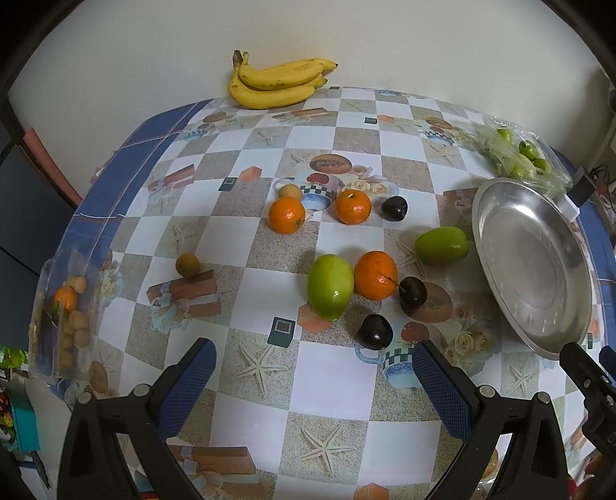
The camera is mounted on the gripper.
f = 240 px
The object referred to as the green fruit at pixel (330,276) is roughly 5.4 centimeters long.
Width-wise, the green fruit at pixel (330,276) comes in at 3.6 centimeters.
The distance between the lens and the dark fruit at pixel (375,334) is 17.4 centimeters.
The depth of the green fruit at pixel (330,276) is 18.1 centimeters.
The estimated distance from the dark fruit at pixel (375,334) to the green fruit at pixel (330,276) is 5.7 centimeters.
